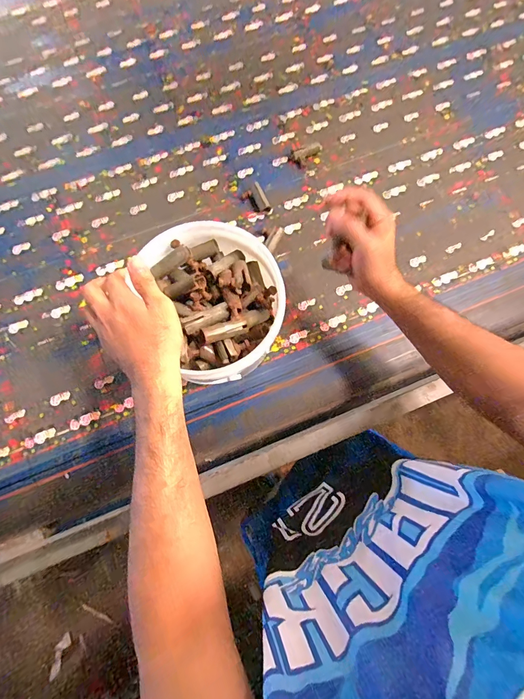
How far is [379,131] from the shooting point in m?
0.70

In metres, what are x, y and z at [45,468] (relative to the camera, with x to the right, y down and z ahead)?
(-0.358, 0.196, 0.532)

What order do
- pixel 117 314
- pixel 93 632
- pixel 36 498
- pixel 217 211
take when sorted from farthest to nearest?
pixel 217 211, pixel 36 498, pixel 93 632, pixel 117 314

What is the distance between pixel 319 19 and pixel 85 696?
4.542ft

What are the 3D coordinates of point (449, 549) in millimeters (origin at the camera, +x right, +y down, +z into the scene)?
(138, 148, 238)

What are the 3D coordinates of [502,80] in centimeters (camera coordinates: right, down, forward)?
(54.7, -61.1, 73.1)

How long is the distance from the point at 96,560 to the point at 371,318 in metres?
0.60

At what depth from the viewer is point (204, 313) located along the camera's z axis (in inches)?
15.62

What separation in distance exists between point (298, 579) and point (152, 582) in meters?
0.14

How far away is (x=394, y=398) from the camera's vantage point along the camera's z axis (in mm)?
567

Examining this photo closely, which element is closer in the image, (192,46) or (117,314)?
(117,314)

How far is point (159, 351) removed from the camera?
33.8 centimetres

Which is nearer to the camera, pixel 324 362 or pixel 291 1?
pixel 324 362

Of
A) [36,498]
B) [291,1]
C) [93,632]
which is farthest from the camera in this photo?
[291,1]

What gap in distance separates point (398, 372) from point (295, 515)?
29.7 cm

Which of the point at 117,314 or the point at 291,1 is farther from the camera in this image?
the point at 291,1

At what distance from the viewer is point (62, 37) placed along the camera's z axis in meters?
0.77

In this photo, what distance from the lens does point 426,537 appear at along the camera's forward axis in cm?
25.9

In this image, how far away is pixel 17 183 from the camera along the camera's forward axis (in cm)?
65.4

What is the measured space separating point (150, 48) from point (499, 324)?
3.241ft

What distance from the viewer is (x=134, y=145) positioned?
2.257 ft

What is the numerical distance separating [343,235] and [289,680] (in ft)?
1.37

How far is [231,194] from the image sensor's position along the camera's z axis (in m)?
0.64
